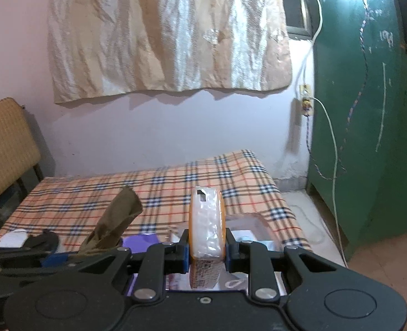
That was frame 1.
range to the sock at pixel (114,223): 17.1cm
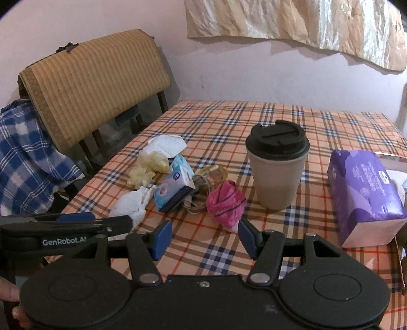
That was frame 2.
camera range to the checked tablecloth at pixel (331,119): 46.4cm
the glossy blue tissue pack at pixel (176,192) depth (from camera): 29.0cm
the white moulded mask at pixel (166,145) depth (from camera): 42.2cm
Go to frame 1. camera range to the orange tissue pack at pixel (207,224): 11.4cm
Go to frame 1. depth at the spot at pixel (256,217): 40.0cm
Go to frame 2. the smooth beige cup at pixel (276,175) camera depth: 22.6cm
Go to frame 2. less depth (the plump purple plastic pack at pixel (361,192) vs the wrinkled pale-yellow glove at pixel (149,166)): the plump purple plastic pack
